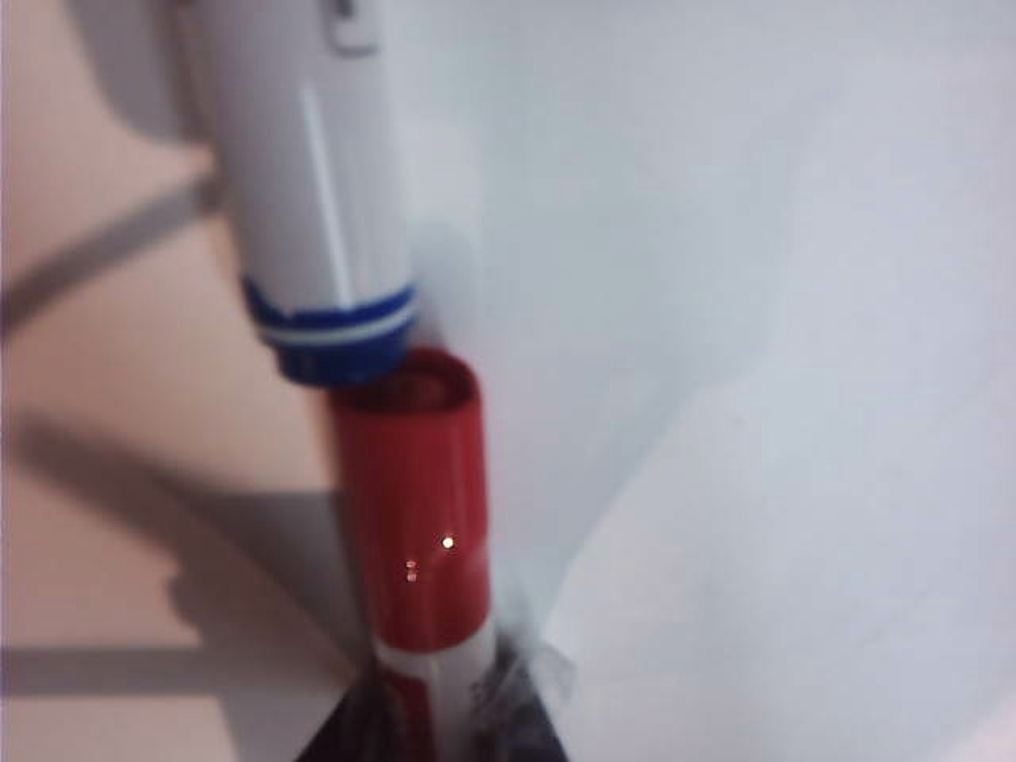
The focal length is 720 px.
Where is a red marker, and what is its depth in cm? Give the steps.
Position in the image: (410, 427)
Edges: (361, 568), (487, 547)
Apparent size = √((487 − 361)² + (568 − 547)²) = 128 px
Actual size ≈ 1.4 cm
Depth = focal length × actual size / apparent size = 720 × 1.4 / 128 = 7.9 cm
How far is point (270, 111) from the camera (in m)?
0.054
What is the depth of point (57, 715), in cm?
10.5
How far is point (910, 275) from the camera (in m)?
0.080
